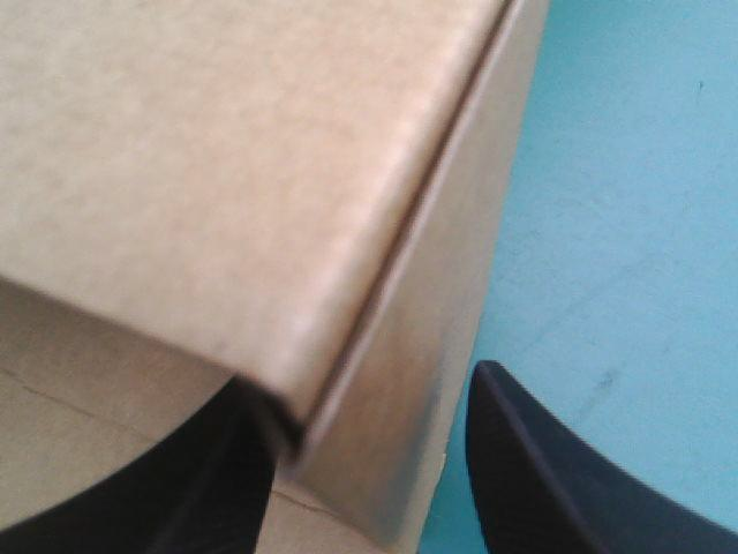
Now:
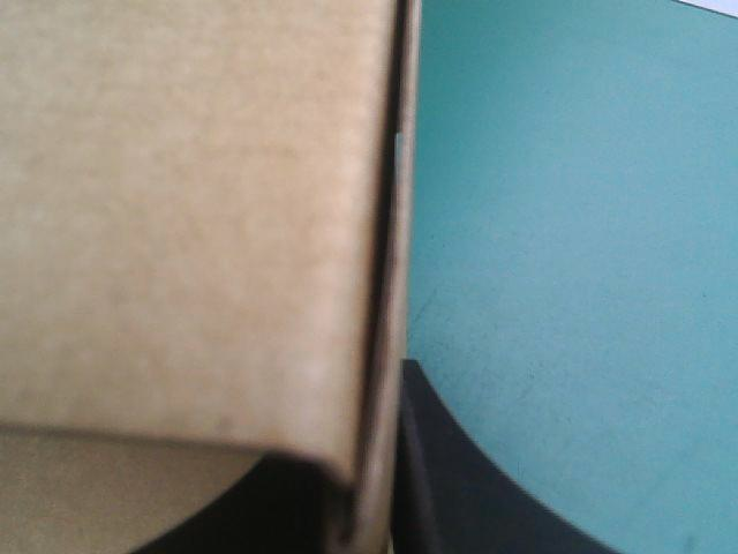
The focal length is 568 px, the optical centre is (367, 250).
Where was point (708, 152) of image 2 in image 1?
out of view
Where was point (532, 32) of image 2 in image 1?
out of view
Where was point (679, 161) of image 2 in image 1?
out of view
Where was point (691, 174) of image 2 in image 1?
out of view
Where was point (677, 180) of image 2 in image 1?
out of view
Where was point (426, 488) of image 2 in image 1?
on the gripper
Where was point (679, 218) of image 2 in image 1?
out of view
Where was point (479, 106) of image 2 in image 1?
out of view
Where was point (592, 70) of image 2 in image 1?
out of view
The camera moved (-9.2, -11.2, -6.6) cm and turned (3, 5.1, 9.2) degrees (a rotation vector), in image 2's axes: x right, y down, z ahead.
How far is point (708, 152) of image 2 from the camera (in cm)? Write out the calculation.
Same point in image 1: out of view, so can't triangulate
Estimated depth ≈ 37.2 cm
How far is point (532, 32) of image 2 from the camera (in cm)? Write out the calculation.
Same point in image 1: out of view, so can't triangulate
Estimated depth ≈ 41.5 cm
